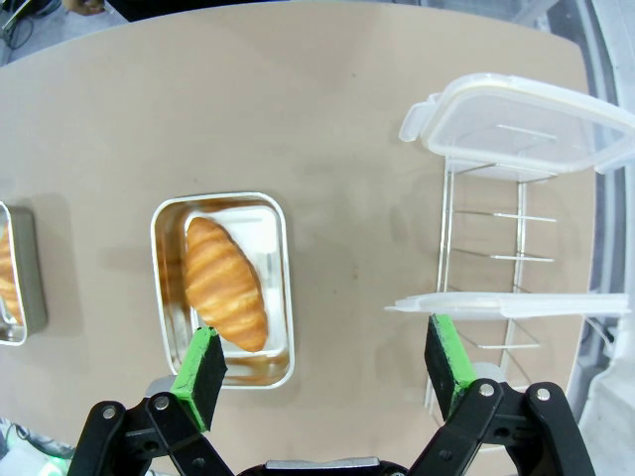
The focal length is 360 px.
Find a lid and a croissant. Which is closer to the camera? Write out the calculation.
Lid: at (499, 119), depth ≈ 24.3 cm
Croissant: at (223, 292), depth ≈ 32.7 cm
Comparison: 24.3 < 32.7
Closer to the camera: lid
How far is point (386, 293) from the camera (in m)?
0.369
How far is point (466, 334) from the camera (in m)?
0.370
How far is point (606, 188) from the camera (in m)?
1.123
